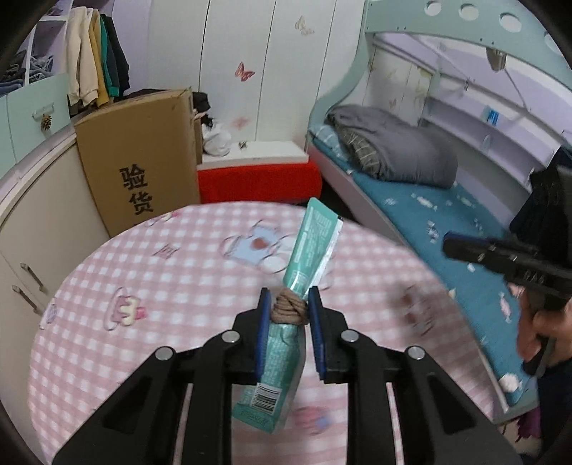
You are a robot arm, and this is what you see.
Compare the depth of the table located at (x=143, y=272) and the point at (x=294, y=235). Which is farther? The point at (x=294, y=235).
